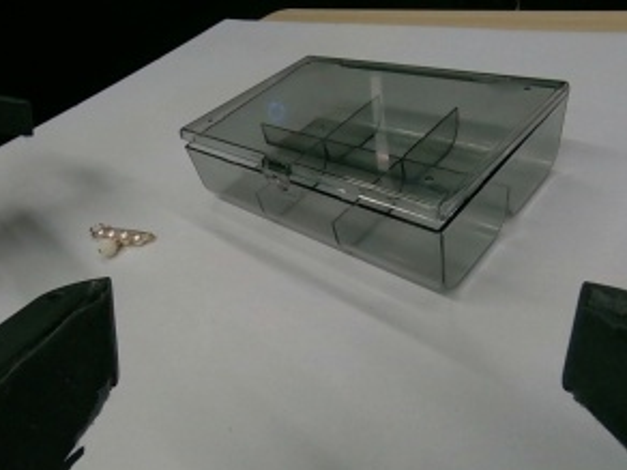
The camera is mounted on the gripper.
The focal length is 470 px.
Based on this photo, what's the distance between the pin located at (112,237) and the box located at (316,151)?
5.9 inches
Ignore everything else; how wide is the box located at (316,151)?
8.0 inches
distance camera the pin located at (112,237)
12.5 inches
